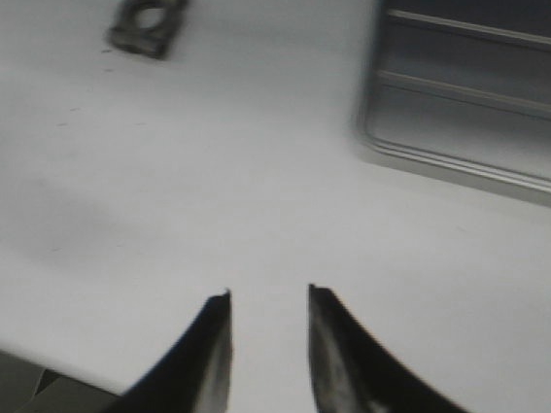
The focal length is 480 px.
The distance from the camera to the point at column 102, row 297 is 12in.
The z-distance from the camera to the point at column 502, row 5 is 12in.
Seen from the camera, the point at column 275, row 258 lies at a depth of 11in.
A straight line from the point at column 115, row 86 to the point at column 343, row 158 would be 6in long.
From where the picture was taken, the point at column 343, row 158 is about 12in away.
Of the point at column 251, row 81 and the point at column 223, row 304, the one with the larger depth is the point at column 251, row 81.
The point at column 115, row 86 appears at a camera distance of 13in.
